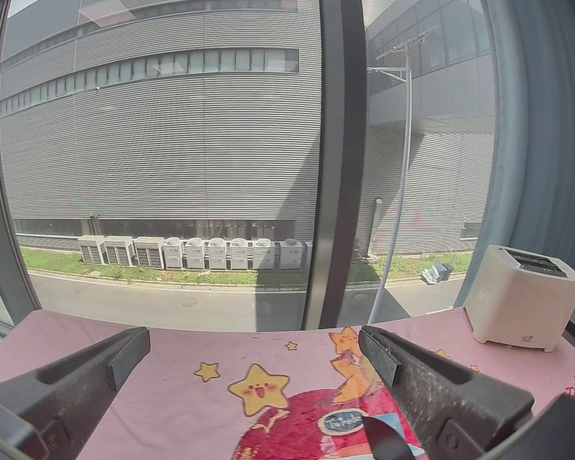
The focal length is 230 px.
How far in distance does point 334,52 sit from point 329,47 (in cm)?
3.0

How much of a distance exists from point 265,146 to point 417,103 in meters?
0.488

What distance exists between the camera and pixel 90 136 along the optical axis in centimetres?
60.1

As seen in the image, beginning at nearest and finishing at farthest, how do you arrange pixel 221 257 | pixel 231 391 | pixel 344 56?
pixel 231 391 < pixel 344 56 < pixel 221 257

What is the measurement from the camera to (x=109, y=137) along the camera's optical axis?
615mm

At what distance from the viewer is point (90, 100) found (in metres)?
0.552

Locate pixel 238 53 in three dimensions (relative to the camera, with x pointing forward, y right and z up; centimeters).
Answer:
(58.7, -13.4, 56.3)

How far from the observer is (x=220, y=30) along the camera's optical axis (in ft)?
1.790

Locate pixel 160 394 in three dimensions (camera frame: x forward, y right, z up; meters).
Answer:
(0.244, -0.168, -0.237)

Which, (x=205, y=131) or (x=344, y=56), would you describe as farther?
(x=205, y=131)

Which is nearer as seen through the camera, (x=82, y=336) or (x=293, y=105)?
(x=82, y=336)

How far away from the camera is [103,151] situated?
0.628 metres

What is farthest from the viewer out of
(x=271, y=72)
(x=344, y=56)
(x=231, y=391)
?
(x=271, y=72)

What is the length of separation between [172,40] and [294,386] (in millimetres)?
960

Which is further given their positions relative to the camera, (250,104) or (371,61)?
(250,104)

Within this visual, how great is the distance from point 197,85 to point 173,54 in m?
0.147

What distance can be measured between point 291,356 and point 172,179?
0.667 meters

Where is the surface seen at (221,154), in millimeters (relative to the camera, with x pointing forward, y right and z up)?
(700, -212, 251)

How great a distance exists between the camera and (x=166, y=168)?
0.691m

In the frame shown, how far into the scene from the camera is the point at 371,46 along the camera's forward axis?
1.689 ft

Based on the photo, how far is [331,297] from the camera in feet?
2.285

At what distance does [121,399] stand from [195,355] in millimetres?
132

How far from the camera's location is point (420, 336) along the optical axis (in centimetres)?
38.3
